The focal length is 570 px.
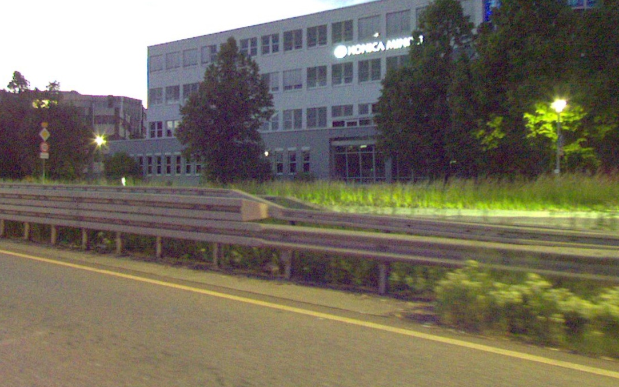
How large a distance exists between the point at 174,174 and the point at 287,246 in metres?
48.3

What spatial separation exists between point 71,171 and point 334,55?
2506cm

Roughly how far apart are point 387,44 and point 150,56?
28589 millimetres

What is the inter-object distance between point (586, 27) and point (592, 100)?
674 centimetres

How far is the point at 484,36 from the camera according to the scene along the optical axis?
29038 mm

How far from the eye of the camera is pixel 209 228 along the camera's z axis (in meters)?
7.97

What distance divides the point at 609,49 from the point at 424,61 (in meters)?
9.24

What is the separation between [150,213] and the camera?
864cm

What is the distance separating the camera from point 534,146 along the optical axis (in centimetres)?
2660

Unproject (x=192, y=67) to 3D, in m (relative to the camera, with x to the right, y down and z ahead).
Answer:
(-12.60, -13.09, 59.64)

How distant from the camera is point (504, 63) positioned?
2828 cm

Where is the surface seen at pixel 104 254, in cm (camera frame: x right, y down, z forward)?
(-362, 104, 984)

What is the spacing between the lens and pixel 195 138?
38.1 metres

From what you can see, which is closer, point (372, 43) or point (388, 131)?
point (388, 131)

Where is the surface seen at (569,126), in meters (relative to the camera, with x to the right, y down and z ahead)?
(11.53, -2.97, 26.48)

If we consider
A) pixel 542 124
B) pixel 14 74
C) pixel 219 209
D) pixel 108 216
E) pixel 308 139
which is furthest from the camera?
pixel 14 74

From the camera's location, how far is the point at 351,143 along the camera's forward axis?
146 feet

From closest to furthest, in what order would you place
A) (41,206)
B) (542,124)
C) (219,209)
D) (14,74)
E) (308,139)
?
(219,209) < (41,206) < (542,124) < (308,139) < (14,74)

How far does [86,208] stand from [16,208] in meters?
3.64

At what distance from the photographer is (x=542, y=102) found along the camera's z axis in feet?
86.2

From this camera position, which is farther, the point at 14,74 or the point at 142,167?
the point at 14,74

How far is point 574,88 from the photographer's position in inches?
1023

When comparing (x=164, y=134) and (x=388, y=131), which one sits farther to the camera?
(x=164, y=134)
